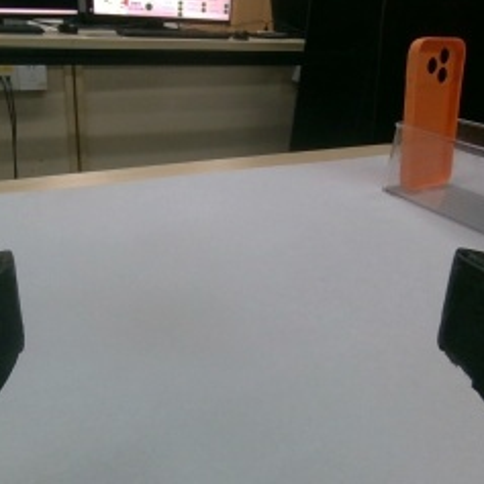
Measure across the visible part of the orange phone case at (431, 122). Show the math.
Actual size ≈ 15.4 cm
Endpoints: (427, 186), (437, 37)
Apparent size = √((437 - 427)² + (186 - 37)²) = 149 px
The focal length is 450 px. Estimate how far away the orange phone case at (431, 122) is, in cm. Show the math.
Depth = focal length · actual size / apparent size = 450 · 15.4 / 149 = 46.5 cm
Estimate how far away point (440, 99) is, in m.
0.47
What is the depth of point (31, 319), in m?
0.26
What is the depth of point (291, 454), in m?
0.19
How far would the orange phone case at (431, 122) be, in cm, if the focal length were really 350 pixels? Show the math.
Depth = focal length · actual size / apparent size = 350 · 15.4 / 149 = 36.2 cm
